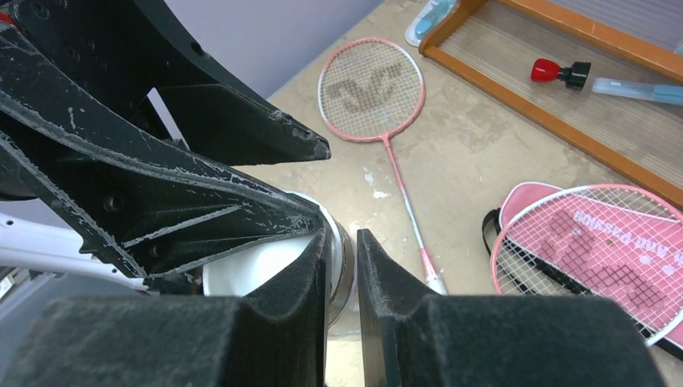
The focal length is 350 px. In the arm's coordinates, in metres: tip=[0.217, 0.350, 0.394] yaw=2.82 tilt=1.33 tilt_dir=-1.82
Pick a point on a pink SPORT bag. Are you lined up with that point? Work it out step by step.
Pink SPORT bag: at (530, 191)
Spot straight below the gripper: (420, 318)
Error right in the image: about 0.170 m
Error up in the image: about 0.165 m
Image right, in the arm's axes = (cos(yaw), sin(yaw)) = (cos(2.82), sin(2.82)) = (-0.949, 0.316)
Image up, in the arm's axes = (-sin(yaw), cos(yaw)) = (-0.316, -0.949)
Move = error right * image right + error up * image up = 0.170 * (-0.949, 0.316) + 0.165 * (-0.316, -0.949) = (-0.213, -0.103) m
Goal = tip + move = (0.217, 0.350) + (-0.213, -0.103) = (0.004, 0.247) m
Distance to move = sqrt((-0.213)^2 + (-0.103)^2) = 0.237 m
Lined up (within 0.02 m)? 0.237 >= 0.02, so no
